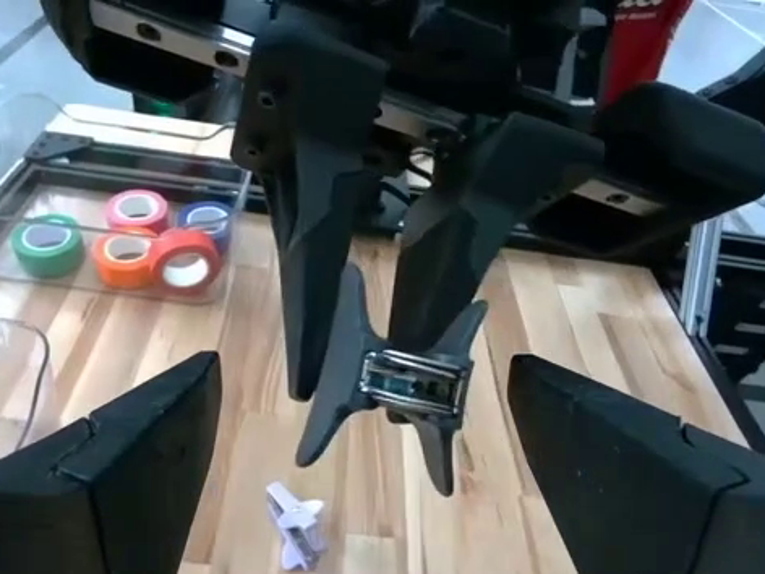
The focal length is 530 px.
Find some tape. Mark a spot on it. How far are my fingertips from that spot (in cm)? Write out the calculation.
Where the fingertips would meet: at (371, 388), depth ≈ 11.0 cm
Tape: at (44, 240), depth ≈ 49.8 cm
Ahead = object depth − fingertip depth = 49.8 − 11.0 = 38.8 cm
Right of the fingertips ≈ -27.5 cm
Down from the fingertips ≈ -7.3 cm
Distance = √(ahead² + right² + down²) = √(38.8² + (-27.5)² + (-7.3)²) = 48.1 cm
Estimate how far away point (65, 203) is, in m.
0.571
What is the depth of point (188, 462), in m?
0.085
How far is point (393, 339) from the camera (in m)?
0.135
